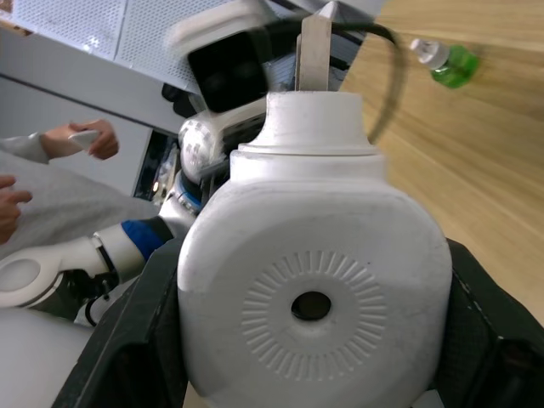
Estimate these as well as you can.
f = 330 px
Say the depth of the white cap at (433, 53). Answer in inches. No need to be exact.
15
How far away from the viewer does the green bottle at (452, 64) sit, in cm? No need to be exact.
38
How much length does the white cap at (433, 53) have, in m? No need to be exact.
0.04
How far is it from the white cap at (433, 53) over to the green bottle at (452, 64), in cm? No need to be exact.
3
